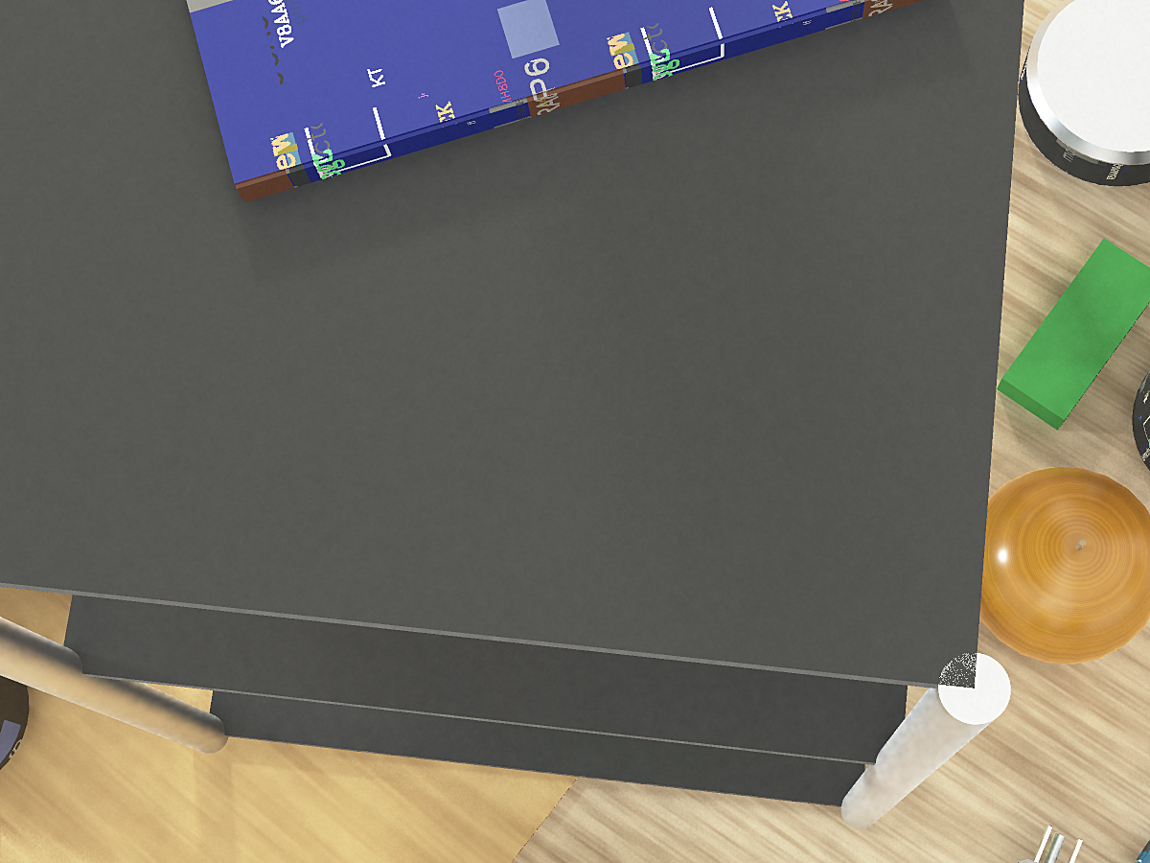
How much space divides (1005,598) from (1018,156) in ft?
0.71

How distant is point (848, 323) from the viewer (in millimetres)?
477

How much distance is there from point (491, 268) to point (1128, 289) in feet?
1.52

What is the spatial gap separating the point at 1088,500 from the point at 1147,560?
0.03 m

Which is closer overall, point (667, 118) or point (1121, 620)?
point (667, 118)

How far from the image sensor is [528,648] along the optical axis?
662 mm

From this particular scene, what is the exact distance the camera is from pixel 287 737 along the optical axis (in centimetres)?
85.9

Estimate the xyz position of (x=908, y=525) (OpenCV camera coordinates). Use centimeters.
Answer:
(7.6, 2.1, 46.4)

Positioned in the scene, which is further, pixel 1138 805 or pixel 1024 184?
pixel 1024 184

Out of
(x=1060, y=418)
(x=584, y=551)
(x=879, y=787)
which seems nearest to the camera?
(x=584, y=551)

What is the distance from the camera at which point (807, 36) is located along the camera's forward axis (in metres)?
0.50

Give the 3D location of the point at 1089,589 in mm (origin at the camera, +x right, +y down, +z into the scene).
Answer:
(198, 61, 789)

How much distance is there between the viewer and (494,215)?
1.608ft

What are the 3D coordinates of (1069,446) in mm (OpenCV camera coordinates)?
(211, 6, 875)

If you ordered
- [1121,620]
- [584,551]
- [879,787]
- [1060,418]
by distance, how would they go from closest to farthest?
[584,551]
[879,787]
[1121,620]
[1060,418]

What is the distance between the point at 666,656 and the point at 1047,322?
1.497ft

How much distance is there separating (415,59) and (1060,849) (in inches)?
18.93

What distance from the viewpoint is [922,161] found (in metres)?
0.49

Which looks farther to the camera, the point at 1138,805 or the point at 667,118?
the point at 1138,805

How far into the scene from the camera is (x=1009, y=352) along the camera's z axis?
2.910 feet

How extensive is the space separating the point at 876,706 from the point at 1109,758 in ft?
0.77

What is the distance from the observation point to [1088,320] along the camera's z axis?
870 mm

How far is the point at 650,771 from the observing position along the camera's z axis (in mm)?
844
